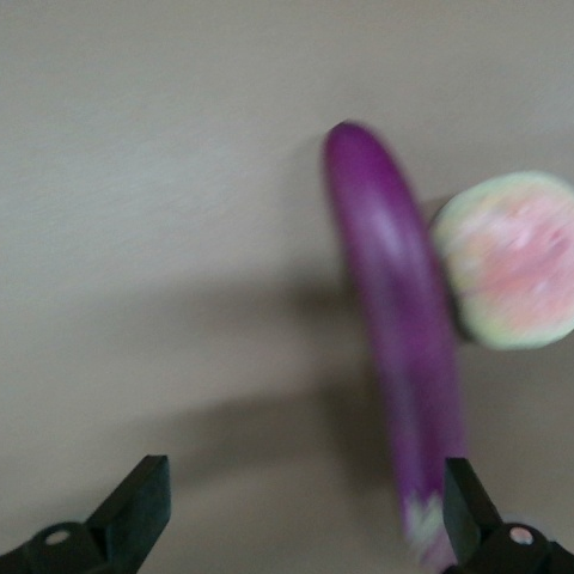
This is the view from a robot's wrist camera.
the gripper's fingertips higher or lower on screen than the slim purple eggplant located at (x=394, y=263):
Lower.
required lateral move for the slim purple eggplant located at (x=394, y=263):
Right.
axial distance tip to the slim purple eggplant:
1.9 cm.
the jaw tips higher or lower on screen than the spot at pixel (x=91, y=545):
Higher.
